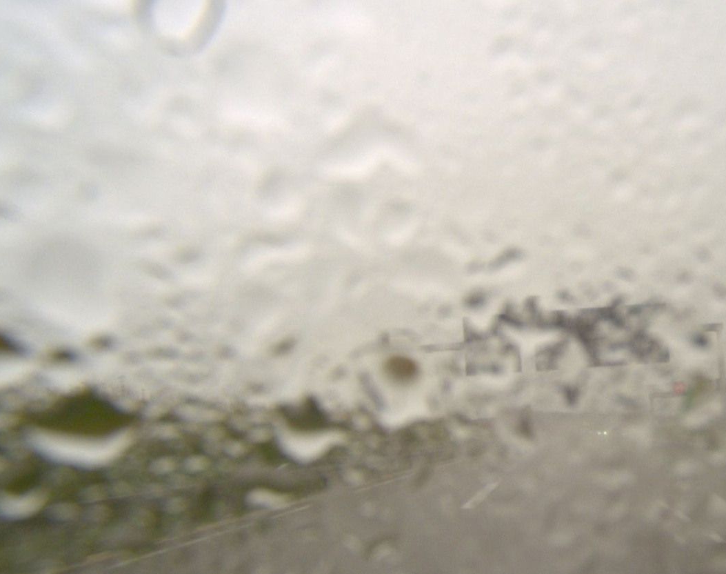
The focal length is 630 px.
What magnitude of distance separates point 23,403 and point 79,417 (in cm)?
129

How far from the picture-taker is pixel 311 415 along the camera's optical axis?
122ft

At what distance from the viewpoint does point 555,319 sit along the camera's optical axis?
4193 cm

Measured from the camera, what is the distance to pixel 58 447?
17.2 meters

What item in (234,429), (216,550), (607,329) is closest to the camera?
(216,550)

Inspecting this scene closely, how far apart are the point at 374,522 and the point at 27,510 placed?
6868 millimetres

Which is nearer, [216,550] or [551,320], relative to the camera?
[216,550]

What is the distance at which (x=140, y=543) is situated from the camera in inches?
439

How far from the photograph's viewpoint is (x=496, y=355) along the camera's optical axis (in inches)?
1679

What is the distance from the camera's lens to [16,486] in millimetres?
14777

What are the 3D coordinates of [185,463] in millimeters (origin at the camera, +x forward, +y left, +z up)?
(20430, 5121, -5341)

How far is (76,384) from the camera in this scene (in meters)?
22.4

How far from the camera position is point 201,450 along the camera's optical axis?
21.9 meters

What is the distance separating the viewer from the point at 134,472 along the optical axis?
1795 cm

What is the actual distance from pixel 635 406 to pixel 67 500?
47.2ft

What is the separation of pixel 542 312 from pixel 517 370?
4906 mm

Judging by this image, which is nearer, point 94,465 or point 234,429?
point 94,465

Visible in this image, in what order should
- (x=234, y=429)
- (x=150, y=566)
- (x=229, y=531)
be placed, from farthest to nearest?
1. (x=234, y=429)
2. (x=229, y=531)
3. (x=150, y=566)

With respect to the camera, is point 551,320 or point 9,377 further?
point 551,320

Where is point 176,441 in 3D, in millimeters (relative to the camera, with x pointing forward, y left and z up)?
(21387, 5568, -4867)

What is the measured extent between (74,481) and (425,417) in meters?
48.3

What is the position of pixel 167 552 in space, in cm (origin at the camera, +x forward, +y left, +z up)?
(987, 284, -393)

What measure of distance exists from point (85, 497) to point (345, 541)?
26.9ft
